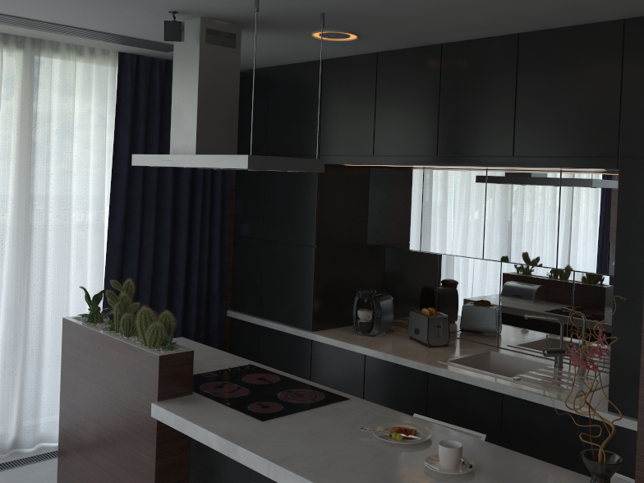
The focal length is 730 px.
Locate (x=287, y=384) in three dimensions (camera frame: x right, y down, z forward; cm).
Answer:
(-17, 69, 359)

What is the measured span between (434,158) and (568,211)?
79 cm

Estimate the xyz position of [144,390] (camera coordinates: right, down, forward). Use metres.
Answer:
(-0.80, 0.67, 3.37)

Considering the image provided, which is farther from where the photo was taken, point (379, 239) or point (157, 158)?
point (379, 239)

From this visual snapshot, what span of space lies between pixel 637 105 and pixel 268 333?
2988mm

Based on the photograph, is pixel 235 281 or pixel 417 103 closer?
pixel 417 103

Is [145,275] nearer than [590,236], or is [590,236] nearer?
[590,236]

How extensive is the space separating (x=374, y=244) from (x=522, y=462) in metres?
2.51

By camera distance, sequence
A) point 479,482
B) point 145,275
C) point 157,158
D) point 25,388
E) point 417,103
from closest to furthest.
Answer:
point 479,482 → point 157,158 → point 417,103 → point 25,388 → point 145,275

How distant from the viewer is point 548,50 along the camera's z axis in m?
3.46

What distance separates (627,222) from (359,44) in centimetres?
181

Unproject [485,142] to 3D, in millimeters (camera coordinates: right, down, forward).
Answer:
(861, -519, 3751)

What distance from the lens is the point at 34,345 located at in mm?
4687

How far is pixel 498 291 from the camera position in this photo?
178 inches

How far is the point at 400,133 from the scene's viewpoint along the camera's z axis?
4194mm

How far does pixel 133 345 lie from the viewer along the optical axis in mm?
3448

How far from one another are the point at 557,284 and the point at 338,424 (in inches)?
71.7

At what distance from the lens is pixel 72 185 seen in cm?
478

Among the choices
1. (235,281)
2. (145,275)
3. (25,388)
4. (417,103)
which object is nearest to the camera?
(417,103)

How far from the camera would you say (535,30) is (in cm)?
351

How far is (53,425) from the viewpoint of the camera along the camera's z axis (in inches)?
190

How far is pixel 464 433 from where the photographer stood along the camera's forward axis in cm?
309

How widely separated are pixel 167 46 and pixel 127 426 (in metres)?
2.27
